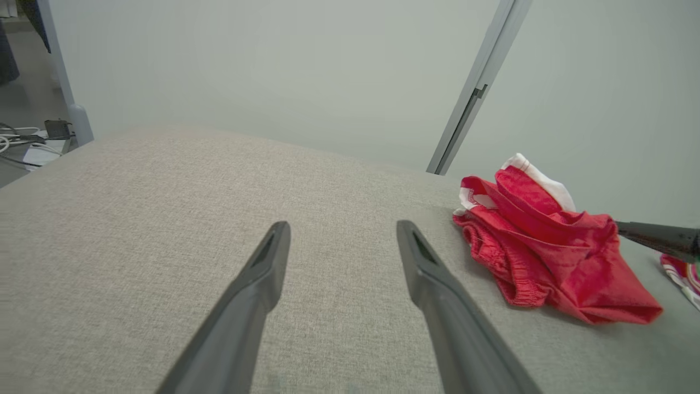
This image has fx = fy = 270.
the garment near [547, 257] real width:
11.8 centimeters.
